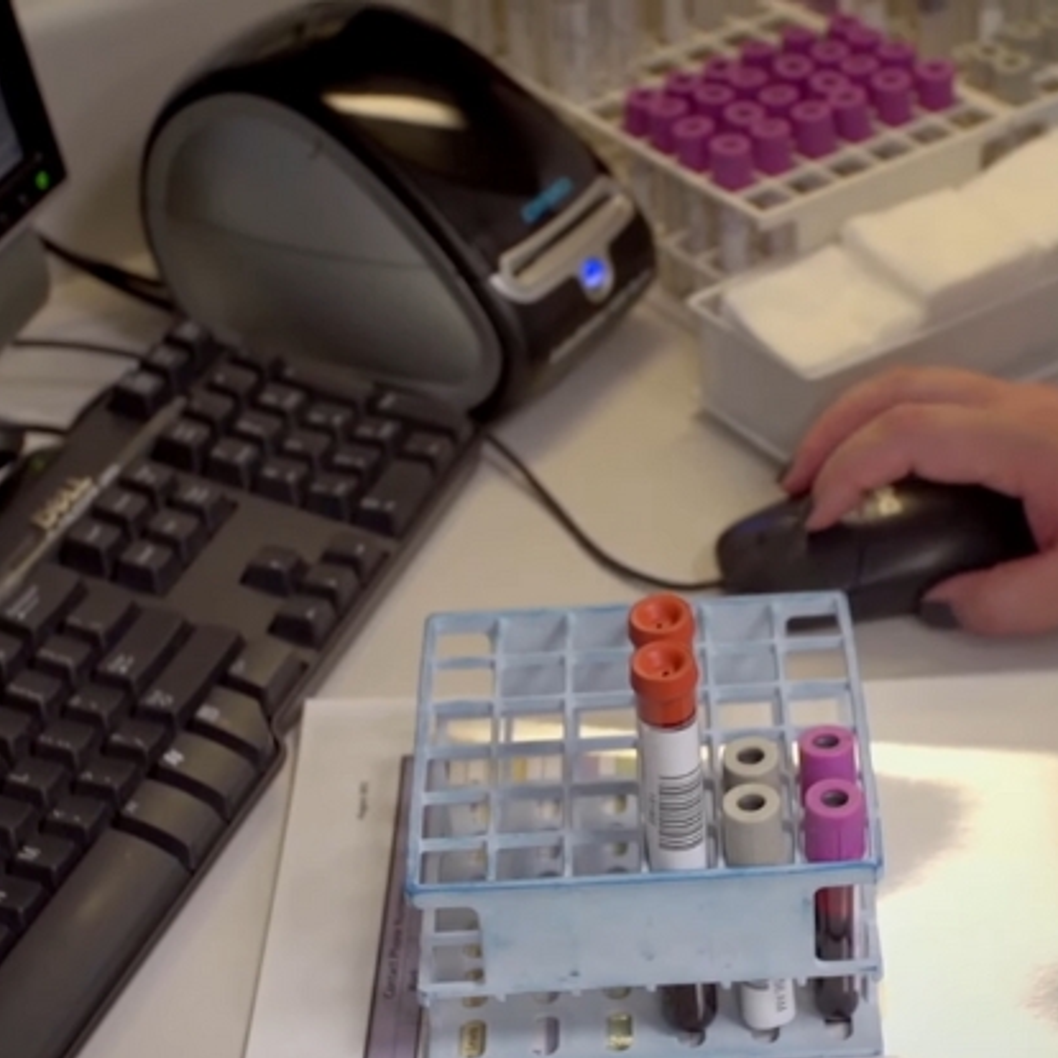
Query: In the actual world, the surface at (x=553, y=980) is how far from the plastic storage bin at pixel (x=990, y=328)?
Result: Around 34.9 centimeters
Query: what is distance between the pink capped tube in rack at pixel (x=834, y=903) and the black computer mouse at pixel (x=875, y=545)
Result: Around 17.3 centimeters
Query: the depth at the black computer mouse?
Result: Around 97.9 centimeters
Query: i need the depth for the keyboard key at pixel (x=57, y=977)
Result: Around 86.4 centimeters
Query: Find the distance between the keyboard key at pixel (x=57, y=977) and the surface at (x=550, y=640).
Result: Around 17.6 centimeters
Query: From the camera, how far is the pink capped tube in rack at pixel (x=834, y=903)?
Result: Around 84.1 centimeters
